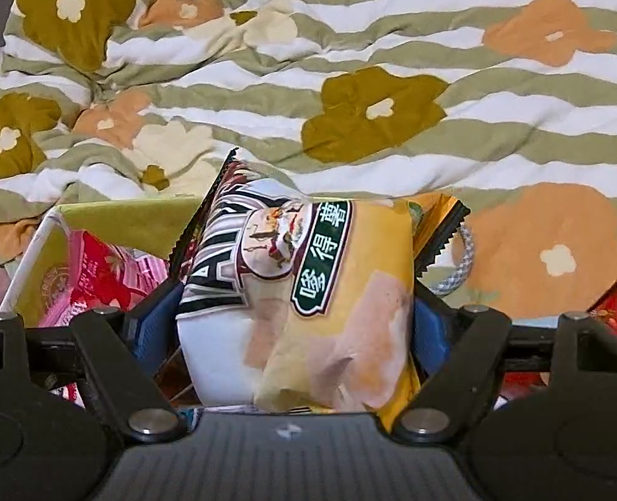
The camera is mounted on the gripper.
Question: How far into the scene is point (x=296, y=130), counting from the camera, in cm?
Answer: Depth: 76.9 cm.

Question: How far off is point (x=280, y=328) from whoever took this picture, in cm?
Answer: It's roughly 11.0 cm from the lens.

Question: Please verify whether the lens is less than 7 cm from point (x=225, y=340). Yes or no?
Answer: No.

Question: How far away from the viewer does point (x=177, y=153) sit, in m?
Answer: 0.763 m, roughly.

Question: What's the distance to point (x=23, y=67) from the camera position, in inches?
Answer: That's 36.5 in.

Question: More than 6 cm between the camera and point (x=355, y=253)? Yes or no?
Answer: Yes.

